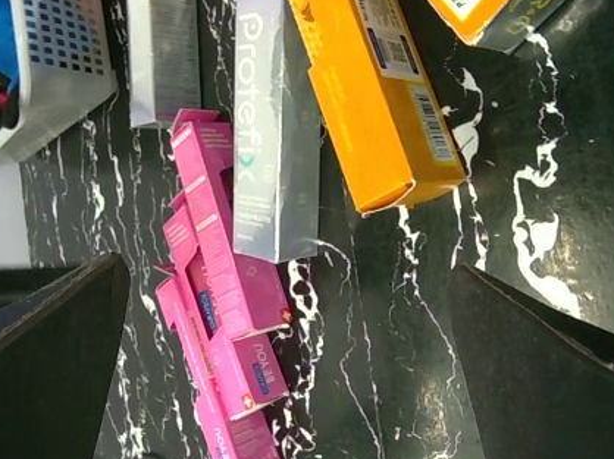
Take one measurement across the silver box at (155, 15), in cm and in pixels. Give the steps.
Real span ≈ 5.3 cm
Edge pixels: (128, 17), (196, 14)
Span in pixels = √((196 - 128)² + (17 - 14)²) = 68 px
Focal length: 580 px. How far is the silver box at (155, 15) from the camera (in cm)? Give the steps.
Distance from the camera = focal length × real span / span in pixels = 580 × 5.3 / 68 = 45.2 cm
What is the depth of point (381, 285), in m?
0.347
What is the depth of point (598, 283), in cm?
25.6
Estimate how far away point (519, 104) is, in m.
0.278
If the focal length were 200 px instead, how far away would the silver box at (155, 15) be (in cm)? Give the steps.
Distance from the camera = focal length × real span / span in pixels = 200 × 5.3 / 68 = 15.6 cm
